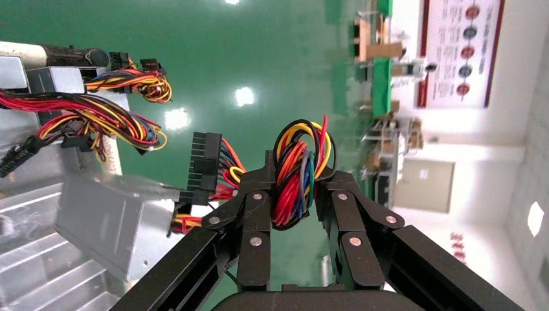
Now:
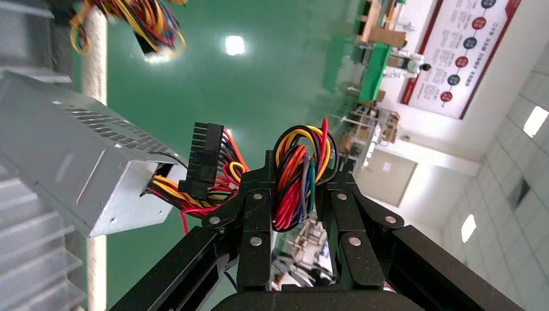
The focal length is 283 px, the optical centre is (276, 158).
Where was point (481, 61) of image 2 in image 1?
[488, 46]
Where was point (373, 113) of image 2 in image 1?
[393, 124]
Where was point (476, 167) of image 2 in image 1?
[520, 152]
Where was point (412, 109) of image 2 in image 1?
[431, 111]
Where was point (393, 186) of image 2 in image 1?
[436, 192]
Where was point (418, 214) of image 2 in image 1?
[473, 214]
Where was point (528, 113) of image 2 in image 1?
out of view
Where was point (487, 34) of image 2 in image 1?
[484, 21]
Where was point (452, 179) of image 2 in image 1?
[499, 170]
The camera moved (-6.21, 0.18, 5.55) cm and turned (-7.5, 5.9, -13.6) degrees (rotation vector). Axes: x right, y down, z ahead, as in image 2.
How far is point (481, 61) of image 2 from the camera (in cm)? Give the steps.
Same point in image 1: (488, 46)
Lens distortion: small
With the camera's turn undone = (488, 46) rotated by (7.5, -5.9, 13.6) degrees = (478, 61)
Shift in x = 478 − 481 = -3 px, too small to triangulate
Depth ≈ 921.2 cm
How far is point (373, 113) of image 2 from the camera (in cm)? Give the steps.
Same point in image 1: (393, 124)
Lens distortion: small
With the camera's turn undone = (393, 124) rotated by (7.5, -5.9, 13.6) degrees = (371, 113)
Shift in x = 371 − 373 = -2 px, too small to triangulate
Depth ≈ 973.2 cm
